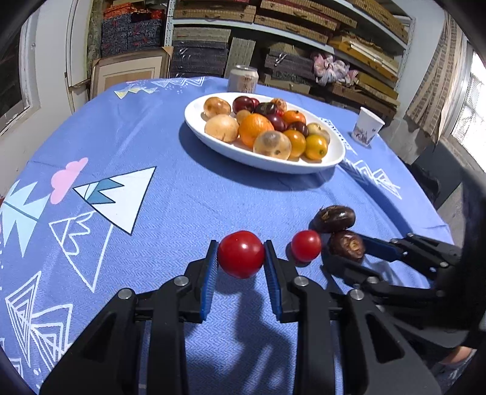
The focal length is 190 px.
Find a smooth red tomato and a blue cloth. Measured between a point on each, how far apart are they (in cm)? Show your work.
Smooth red tomato: at (240, 251), depth ~ 10.5 cm
Blue cloth: at (81, 239), depth ~ 12.5 cm
Difference across the image ~ 14.8 cm
Depth difference = 12.5 - 10.5 = 2.0 cm
Straight-line distance = sqrt(difference across the image**2 + depth difference**2) = sqrt(14.8**2 + 2.0**2) = 14.9 cm
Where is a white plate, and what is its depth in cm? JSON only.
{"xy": [235, 151], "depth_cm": 18.5}
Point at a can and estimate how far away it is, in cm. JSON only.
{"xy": [243, 77], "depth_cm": 32.8}
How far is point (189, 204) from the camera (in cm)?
17.5
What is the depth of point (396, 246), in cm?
12.3
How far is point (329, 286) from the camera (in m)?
0.139
